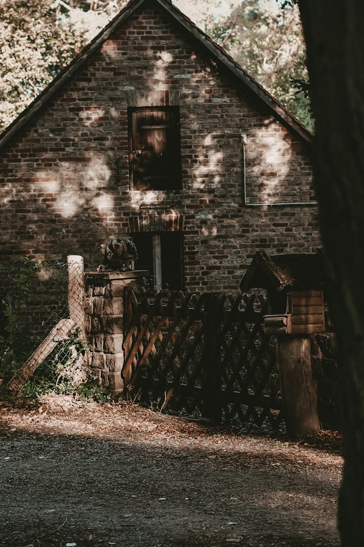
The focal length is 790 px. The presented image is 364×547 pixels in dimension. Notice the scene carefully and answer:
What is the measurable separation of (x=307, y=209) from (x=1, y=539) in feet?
44.5

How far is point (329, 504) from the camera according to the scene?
5.86 m

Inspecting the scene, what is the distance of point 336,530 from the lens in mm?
5125

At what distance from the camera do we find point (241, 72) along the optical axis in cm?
1707

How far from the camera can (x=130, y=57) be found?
17.0 m

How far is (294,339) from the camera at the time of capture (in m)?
8.25

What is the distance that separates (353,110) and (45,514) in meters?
4.48

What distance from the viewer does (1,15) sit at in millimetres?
31048

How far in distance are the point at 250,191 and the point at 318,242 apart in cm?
185

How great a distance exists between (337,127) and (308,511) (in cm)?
407

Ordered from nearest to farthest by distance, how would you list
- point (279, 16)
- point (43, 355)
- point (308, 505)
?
point (308, 505), point (43, 355), point (279, 16)

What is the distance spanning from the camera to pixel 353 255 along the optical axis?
2.18 metres

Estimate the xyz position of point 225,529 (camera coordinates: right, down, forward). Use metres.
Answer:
(0.28, 1.65, 5.21)

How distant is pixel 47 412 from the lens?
10.2 meters

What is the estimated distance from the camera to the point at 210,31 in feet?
134

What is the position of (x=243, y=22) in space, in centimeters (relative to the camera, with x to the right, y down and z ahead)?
(308, -1260, 3962)

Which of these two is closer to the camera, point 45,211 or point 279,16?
point 45,211

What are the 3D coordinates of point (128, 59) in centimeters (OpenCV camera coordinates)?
(-116, -464, 1705)

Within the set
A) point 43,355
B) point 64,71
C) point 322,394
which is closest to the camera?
point 322,394

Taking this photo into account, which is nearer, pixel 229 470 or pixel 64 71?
pixel 229 470

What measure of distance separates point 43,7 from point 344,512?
106 ft

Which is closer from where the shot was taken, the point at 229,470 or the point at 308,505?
the point at 308,505

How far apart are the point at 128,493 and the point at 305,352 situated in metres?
2.67
